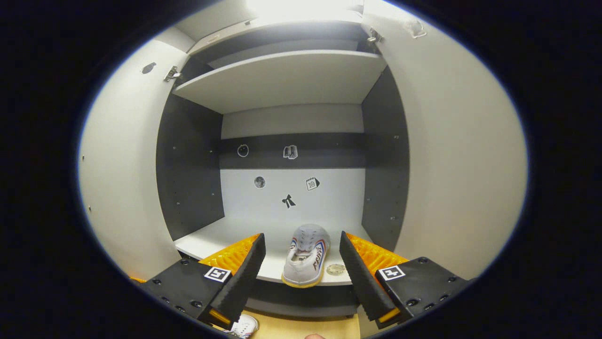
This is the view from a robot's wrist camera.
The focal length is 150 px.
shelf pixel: (206,244)
